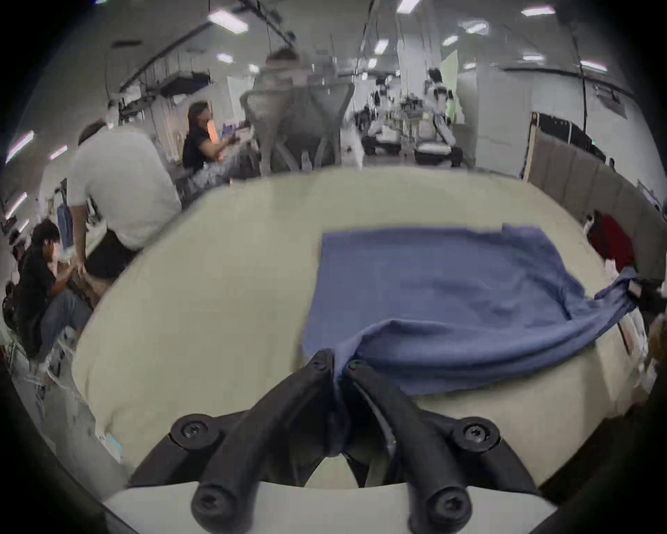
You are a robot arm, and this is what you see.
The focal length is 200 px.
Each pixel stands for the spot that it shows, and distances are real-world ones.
The straight-line distance between the spot at pixel (x=463, y=255) and the spot at pixel (x=439, y=176) is 606 millimetres.
Straight-line distance, the spot at pixel (x=333, y=238) to the spot at pixel (x=418, y=144): 2864 millimetres.
The spot at pixel (x=418, y=144) lies at roughly 2352 millimetres from the camera.
From the lens, the spot at pixel (x=398, y=310) is about 253 millimetres away.
Between the spot at pixel (x=423, y=272) and the spot at pixel (x=398, y=310), the distance is 92 millimetres.
